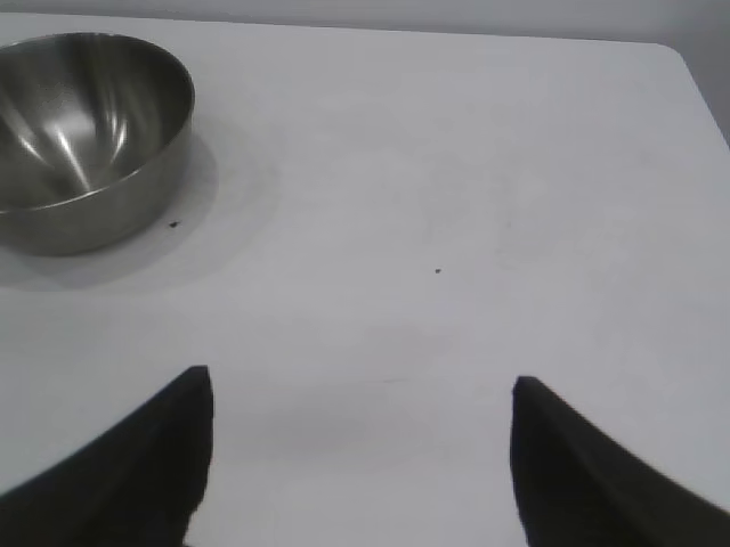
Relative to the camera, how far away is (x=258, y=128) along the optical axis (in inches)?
21.61

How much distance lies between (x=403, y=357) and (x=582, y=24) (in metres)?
0.487

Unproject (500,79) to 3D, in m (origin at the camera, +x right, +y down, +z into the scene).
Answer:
(0.134, -0.186, 0.601)

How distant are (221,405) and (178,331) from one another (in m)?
0.067

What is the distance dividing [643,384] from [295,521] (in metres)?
0.228

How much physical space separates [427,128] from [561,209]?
5.87 inches

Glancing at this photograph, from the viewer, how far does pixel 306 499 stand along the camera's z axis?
1.069ft

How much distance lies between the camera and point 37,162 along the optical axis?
49.2 cm

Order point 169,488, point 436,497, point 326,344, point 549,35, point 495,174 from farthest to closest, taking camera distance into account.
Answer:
point 549,35 → point 495,174 → point 326,344 → point 436,497 → point 169,488

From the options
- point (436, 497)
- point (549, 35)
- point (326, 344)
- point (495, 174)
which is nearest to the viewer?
point (436, 497)

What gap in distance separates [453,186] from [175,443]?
420mm

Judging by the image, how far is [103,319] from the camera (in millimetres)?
406

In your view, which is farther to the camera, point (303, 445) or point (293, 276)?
point (293, 276)

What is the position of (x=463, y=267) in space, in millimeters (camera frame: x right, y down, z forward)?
(71, 4, 436)

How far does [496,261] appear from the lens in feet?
1.441

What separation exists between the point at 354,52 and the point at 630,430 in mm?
464

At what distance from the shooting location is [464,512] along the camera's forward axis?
1.056ft

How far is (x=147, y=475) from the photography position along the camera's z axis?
8.8cm

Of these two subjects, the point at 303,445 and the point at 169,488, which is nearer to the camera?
the point at 169,488

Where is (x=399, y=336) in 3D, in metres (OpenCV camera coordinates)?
(0.021, 0.051, 0.395)

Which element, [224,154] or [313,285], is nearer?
[313,285]

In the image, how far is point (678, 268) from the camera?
0.435 metres

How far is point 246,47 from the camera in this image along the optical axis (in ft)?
2.107
